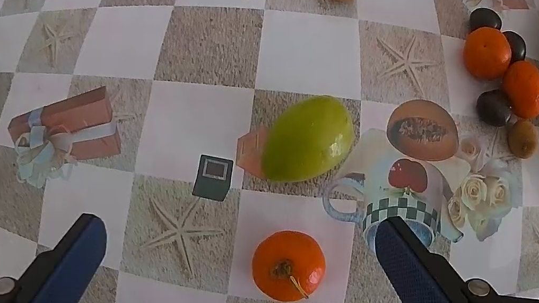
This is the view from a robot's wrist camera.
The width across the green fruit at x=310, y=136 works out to 0.050 metres.
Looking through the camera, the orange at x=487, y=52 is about 0.169 metres away.
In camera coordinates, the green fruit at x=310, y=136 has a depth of 0.155 metres.
